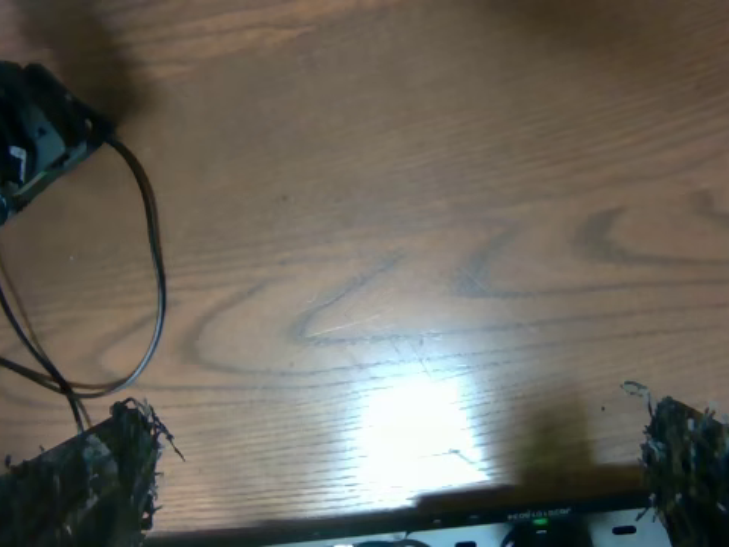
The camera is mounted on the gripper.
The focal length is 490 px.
Depth of point x=242, y=342 from the viewer? Use inches. Reply in plain English. Answer: Along the camera's viewing axis, point x=242, y=342 is 16.2 in out.
Q: distance between point x=189, y=132 and point x=620, y=338? Use inches. Reply in plain English. Answer: distance from point x=189, y=132 to point x=620, y=338 is roughly 14.4 in
Is point x=710, y=50 more than 20 in from where the picture was taken? Answer: no
Along the viewing direction, how far away is point x=321, y=404? Use inches. Reply in plain English. Answer: The camera sees point x=321, y=404 at a depth of 15.8 in.
distance from camera to point x=322, y=294? Use inches. Reply in plain English. Answer: Point x=322, y=294 is at a depth of 15.4 in.
Distance to point x=189, y=132 exceeds distance to point x=620, y=338 by how much? Use inches. Reply in plain English. Answer: Measured from the camera, point x=189, y=132 sits behind point x=620, y=338 by 2.3 in.
the depth at point x=412, y=448? Use inches. Reply in plain English. Answer: Judging by eye, point x=412, y=448 is 15.2 in from the camera.
